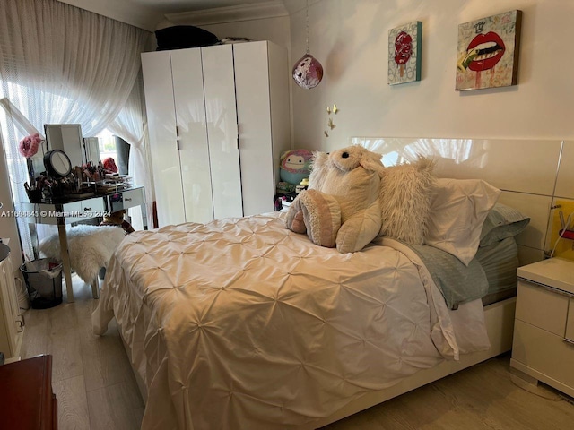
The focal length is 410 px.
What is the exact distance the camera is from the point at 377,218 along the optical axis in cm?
206

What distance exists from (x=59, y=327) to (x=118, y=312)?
94cm

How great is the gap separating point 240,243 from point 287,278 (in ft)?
1.98

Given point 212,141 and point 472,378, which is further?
point 212,141

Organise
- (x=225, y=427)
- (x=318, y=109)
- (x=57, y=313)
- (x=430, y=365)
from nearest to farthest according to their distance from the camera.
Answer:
1. (x=225, y=427)
2. (x=430, y=365)
3. (x=57, y=313)
4. (x=318, y=109)

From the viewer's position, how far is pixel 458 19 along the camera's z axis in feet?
7.99

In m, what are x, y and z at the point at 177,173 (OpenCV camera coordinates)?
(-1.12, -0.43, 4.16)

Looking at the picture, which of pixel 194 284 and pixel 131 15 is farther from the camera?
pixel 131 15

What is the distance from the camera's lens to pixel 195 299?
1481 millimetres

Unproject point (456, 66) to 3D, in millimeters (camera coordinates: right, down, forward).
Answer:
(1030, -899, 2465)

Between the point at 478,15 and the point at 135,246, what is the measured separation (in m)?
2.32

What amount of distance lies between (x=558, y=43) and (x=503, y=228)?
3.11ft

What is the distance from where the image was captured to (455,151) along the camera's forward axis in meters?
2.53

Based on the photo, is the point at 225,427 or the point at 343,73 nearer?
the point at 225,427

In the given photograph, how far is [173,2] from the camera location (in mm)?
3811

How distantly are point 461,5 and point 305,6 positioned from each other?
1724mm

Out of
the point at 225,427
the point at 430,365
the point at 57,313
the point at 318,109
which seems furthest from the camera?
the point at 318,109

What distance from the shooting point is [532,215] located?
2.20 metres

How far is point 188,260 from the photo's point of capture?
1.92 m

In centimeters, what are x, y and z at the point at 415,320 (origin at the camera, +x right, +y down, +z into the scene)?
(57, 47, 180)

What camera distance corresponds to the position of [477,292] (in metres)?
1.96

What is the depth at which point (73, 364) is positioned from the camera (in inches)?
91.6

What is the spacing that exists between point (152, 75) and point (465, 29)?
2.87 metres
